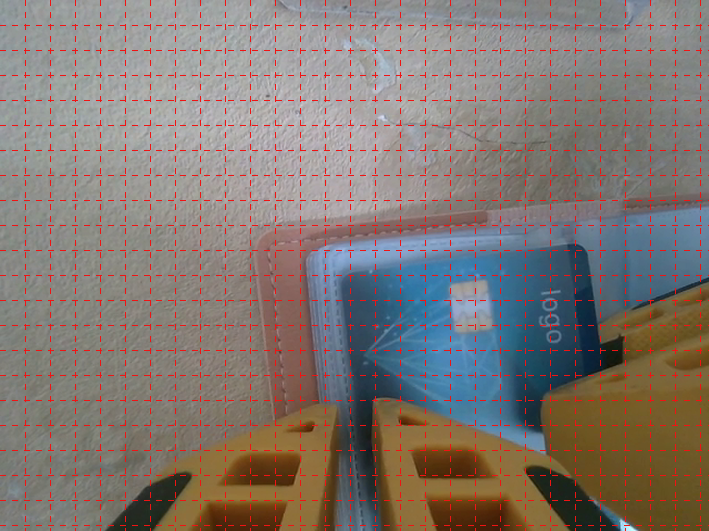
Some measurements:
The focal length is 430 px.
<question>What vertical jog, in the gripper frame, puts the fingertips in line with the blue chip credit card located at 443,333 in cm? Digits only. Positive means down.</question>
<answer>-1.6</answer>
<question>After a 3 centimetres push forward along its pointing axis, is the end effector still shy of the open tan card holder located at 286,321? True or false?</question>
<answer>false</answer>
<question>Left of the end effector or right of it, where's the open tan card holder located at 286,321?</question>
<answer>left</answer>
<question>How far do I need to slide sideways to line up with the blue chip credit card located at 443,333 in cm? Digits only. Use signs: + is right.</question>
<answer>+2.0</answer>
